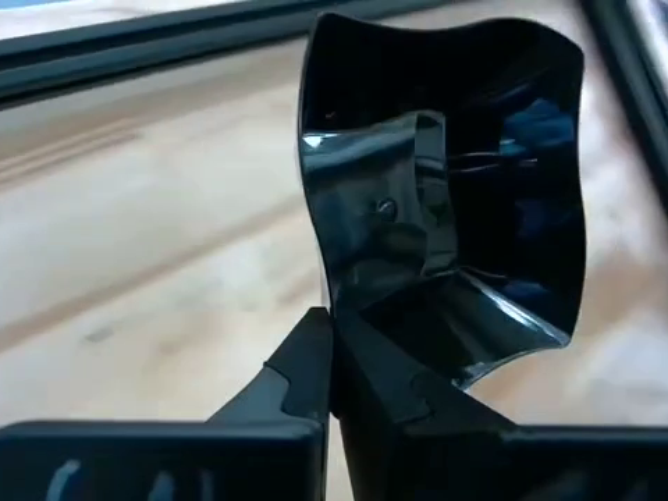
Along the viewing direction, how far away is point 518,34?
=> 119 millimeters
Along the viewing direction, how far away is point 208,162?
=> 228 millimeters
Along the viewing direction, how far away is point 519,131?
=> 130 millimeters
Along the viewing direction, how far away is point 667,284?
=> 473 millimeters
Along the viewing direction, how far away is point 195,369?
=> 209 millimeters
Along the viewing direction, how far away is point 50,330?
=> 178 millimeters
